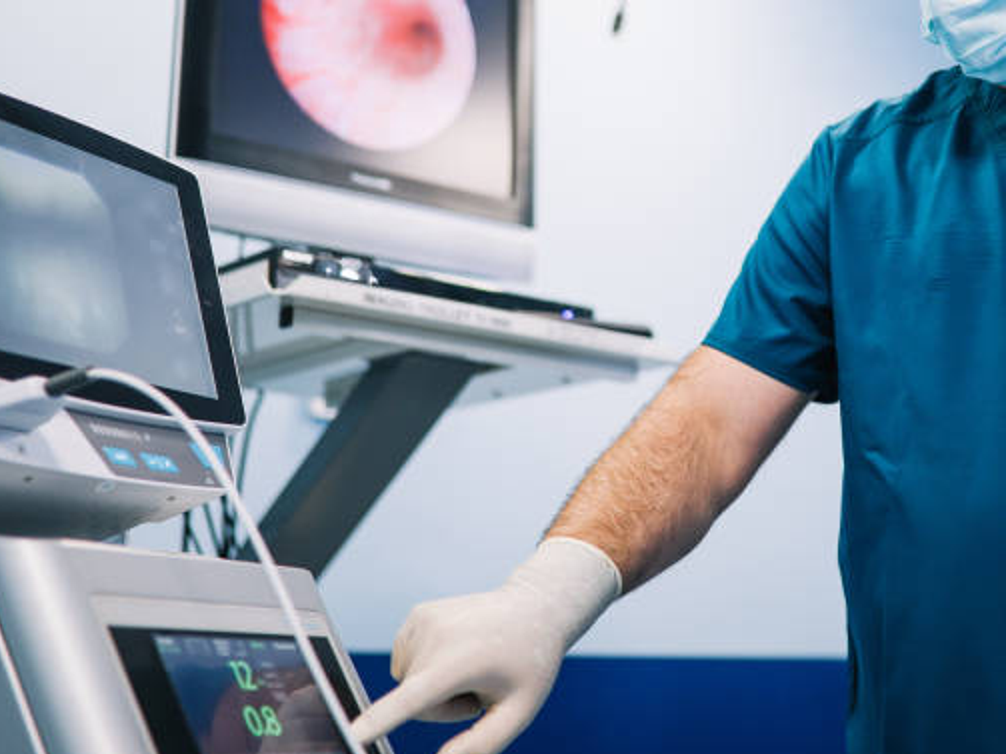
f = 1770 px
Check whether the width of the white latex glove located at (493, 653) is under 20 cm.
yes
